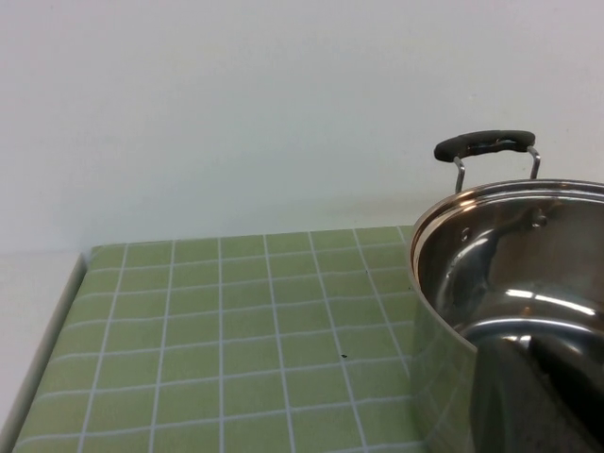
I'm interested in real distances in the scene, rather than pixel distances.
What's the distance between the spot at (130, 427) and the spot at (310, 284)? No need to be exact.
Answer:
Straight line: 0.21 m.
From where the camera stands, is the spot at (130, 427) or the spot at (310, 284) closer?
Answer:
It's the spot at (130, 427).
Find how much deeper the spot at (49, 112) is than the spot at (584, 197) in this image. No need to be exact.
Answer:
0.13 m farther.
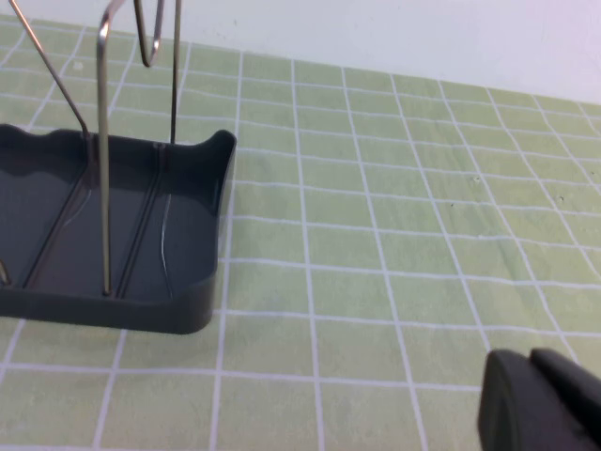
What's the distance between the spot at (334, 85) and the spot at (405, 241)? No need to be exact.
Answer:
Straight line: 0.22 m.
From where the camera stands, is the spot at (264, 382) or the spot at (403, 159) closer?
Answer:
It's the spot at (264, 382).
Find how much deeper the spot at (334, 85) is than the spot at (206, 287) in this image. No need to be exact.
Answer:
0.26 m farther.
